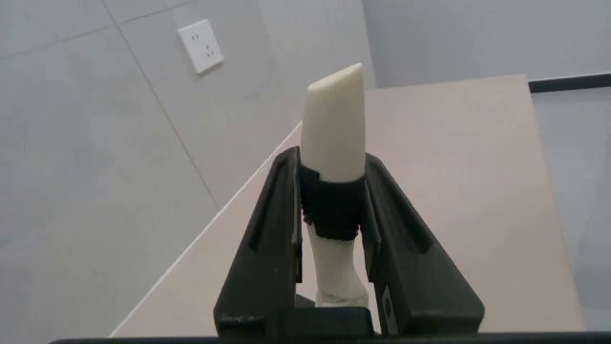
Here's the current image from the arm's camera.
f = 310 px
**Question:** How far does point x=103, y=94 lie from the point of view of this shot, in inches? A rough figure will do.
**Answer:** That's 19 in.

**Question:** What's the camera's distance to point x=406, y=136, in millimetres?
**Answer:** The depth is 806 mm.

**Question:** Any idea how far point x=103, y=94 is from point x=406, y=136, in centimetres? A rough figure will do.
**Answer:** That's roughly 66 cm.

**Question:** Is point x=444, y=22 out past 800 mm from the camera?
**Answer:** yes

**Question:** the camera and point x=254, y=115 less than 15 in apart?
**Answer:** no

